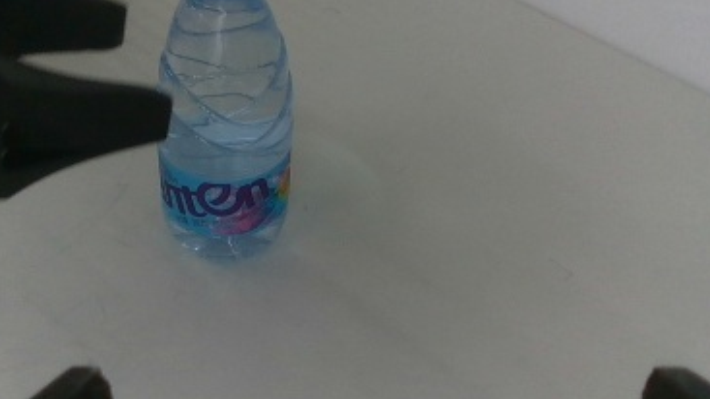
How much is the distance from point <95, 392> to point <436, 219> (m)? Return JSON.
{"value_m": 0.388}
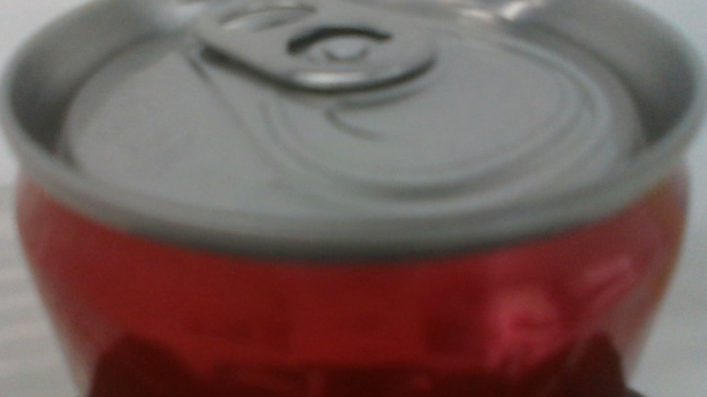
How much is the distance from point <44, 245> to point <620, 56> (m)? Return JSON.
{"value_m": 0.343}
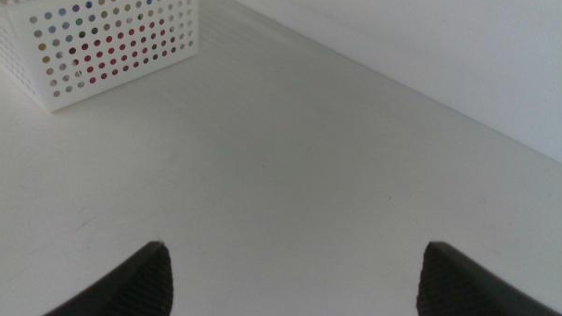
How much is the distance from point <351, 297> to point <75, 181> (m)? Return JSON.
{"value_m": 0.311}
